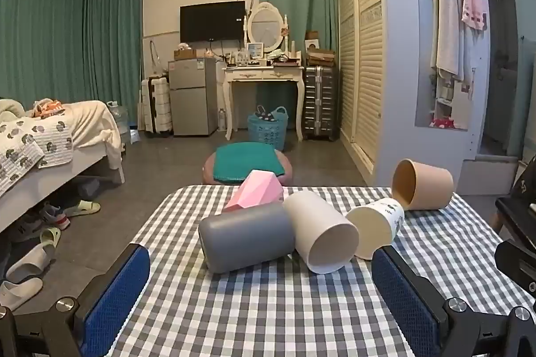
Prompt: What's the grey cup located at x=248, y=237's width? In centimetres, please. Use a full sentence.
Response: The grey cup located at x=248, y=237 measures 6.7 cm across.

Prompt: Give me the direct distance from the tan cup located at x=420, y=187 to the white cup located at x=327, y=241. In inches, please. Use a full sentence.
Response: The actual distance between the tan cup located at x=420, y=187 and the white cup located at x=327, y=241 is close to 8.0 in.

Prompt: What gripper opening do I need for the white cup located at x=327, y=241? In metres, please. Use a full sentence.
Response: In reality, the white cup located at x=327, y=241 is 0.062 m wide.

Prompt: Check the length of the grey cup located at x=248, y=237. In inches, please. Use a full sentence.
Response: At full length, the grey cup located at x=248, y=237 measures close to 4.1 in.

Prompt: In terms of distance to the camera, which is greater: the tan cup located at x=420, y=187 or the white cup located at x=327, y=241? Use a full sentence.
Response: Measured from the camera, the farther of the tan cup located at x=420, y=187 and the white cup located at x=327, y=241 is the tan cup.

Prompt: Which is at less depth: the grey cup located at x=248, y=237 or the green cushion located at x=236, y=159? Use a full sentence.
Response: Between the grey cup located at x=248, y=237 and the green cushion located at x=236, y=159, the one closer to the camera is the grey cup.

